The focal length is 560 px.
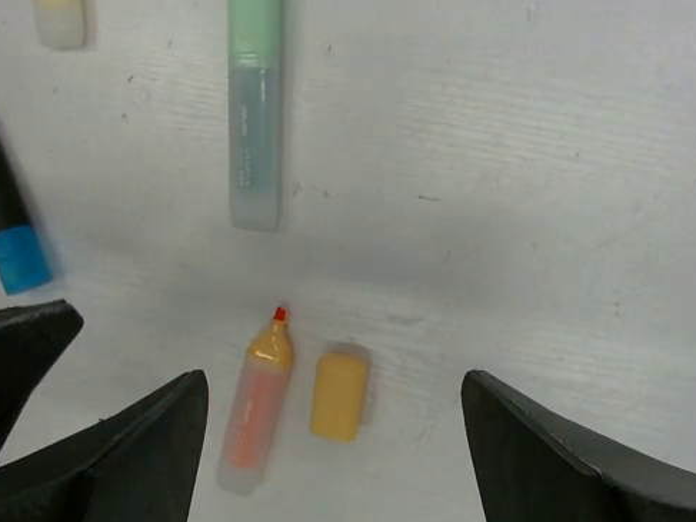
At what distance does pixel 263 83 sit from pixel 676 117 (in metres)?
0.177

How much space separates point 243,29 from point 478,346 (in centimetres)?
18.0

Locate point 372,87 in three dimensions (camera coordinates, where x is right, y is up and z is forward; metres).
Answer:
(0.011, 0.078, 0.259)

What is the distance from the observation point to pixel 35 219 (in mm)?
303

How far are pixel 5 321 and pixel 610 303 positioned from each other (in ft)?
0.771

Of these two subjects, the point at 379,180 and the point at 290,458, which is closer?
the point at 379,180

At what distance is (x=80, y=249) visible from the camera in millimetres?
299

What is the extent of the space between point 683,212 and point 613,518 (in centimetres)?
21.2

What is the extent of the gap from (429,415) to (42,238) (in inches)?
8.94

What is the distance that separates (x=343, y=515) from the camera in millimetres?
289

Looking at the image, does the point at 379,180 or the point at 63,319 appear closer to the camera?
the point at 63,319

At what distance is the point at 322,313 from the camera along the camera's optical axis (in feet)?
0.909

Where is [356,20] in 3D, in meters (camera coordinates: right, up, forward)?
(0.004, 0.107, 0.257)

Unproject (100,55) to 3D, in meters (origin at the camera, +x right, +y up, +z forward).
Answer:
(-0.124, 0.103, 0.283)

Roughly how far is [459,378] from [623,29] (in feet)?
0.544

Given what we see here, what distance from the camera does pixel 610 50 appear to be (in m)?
0.238

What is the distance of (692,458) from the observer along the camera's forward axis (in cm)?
25.1

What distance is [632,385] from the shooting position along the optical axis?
252 mm

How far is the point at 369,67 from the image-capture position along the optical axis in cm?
25.8

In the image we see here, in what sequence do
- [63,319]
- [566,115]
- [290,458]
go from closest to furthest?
1. [63,319]
2. [566,115]
3. [290,458]

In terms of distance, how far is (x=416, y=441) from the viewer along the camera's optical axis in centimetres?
27.6

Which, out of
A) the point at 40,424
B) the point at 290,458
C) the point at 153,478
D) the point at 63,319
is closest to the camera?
the point at 153,478

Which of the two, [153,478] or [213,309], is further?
[213,309]
